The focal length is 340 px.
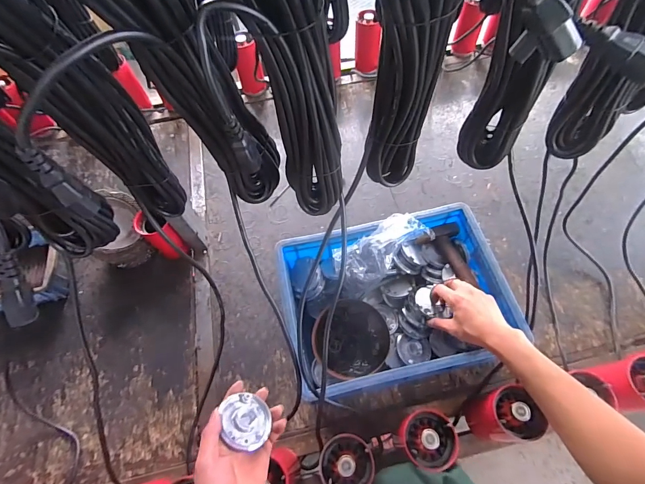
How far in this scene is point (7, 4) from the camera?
21.9 centimetres

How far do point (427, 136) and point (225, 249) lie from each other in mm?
642

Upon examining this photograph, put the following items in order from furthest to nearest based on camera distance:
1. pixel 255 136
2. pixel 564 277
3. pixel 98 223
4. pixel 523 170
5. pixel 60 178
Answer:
pixel 523 170
pixel 564 277
pixel 98 223
pixel 255 136
pixel 60 178

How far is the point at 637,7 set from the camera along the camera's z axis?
12.59 inches

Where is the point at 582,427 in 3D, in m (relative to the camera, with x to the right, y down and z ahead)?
(0.314, 0.223, 0.404)

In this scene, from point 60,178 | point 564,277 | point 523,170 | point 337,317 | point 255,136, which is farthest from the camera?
point 523,170

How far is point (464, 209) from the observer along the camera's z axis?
682 millimetres

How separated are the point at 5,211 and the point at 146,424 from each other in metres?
0.540

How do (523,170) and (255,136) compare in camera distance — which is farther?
(523,170)

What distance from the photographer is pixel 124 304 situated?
2.610 ft

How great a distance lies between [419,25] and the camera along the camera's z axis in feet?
0.917

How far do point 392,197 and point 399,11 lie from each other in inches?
24.32

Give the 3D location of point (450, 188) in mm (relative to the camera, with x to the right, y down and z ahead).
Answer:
(341, -142, 895)

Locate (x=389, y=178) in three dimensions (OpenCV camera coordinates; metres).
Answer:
(0.098, -0.093, 0.495)

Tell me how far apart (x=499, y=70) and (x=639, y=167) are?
82.8 cm

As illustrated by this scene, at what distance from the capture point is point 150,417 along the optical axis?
680mm

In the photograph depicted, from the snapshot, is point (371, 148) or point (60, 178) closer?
point (60, 178)

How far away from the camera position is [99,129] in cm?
32.5

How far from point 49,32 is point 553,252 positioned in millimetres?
904

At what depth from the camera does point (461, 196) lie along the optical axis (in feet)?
2.875

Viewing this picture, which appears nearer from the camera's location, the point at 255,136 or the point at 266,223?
the point at 255,136

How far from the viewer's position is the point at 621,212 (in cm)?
82.8

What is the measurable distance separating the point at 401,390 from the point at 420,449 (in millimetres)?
176
